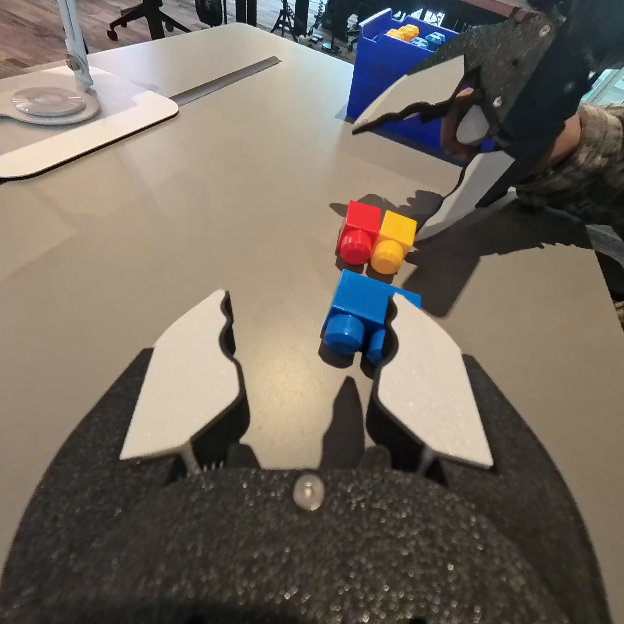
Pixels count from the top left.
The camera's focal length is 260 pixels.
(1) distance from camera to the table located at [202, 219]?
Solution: About 24.5 cm from the camera.
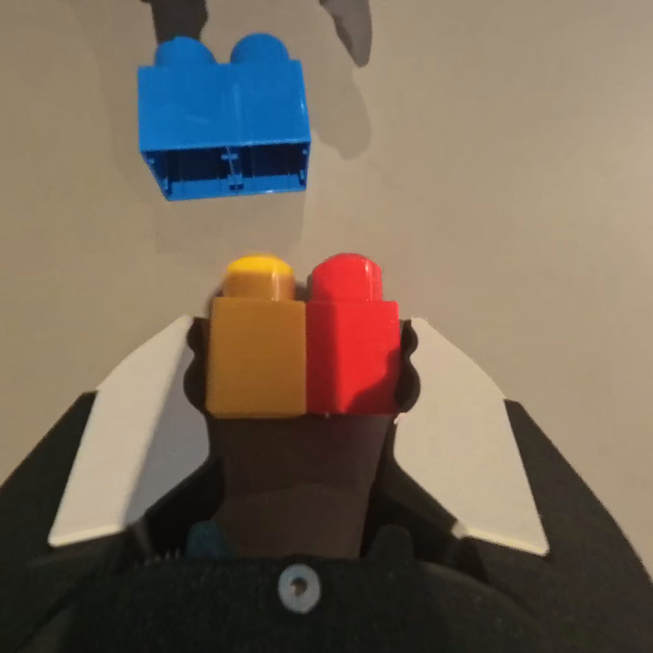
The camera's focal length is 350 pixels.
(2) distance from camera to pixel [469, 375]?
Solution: About 9.9 cm from the camera.
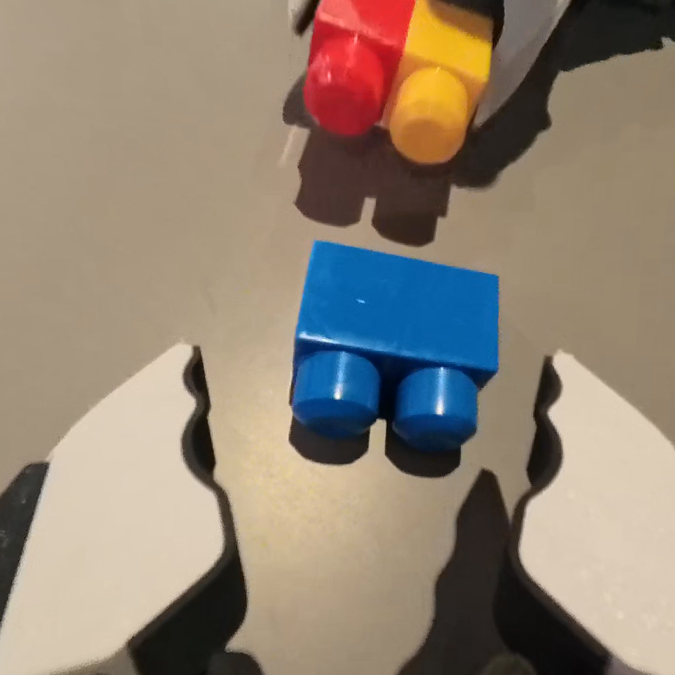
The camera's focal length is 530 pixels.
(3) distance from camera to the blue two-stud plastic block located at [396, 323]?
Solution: About 16.4 cm from the camera.
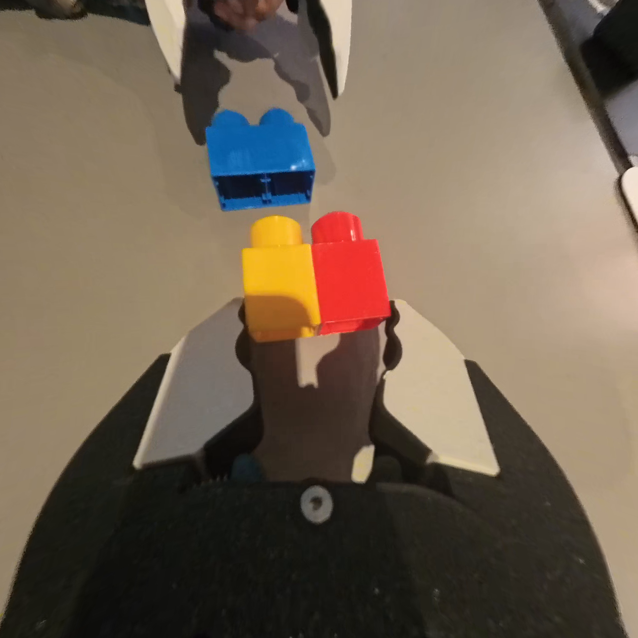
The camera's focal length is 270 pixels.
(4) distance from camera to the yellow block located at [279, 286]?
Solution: About 11.7 cm from the camera.
